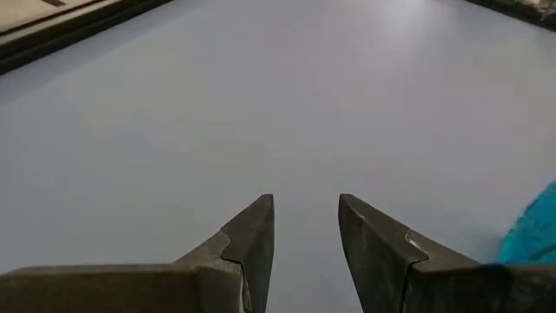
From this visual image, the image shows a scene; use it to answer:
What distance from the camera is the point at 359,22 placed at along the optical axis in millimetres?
389

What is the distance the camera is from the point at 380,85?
290 mm

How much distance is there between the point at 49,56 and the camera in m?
0.218

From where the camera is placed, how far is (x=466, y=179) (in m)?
0.221

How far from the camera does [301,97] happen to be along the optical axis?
24.8 cm

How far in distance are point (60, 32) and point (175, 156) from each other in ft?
0.516

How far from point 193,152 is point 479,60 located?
1.349 ft

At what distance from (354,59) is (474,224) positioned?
205 millimetres

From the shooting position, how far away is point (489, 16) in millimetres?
530

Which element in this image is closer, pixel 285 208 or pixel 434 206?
pixel 285 208

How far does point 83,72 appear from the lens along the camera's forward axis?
214 mm

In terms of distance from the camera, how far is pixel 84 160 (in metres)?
0.165

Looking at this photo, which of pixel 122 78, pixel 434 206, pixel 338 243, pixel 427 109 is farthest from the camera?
pixel 427 109

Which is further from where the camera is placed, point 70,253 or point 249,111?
point 249,111

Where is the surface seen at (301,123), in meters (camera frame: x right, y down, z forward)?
(0.017, -0.028, 0.225)

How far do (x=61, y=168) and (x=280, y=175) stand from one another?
12.8 cm

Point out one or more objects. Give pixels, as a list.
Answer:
- teal vase (537, 236)

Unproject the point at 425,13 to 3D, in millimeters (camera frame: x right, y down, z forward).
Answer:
(243, -246, 470)
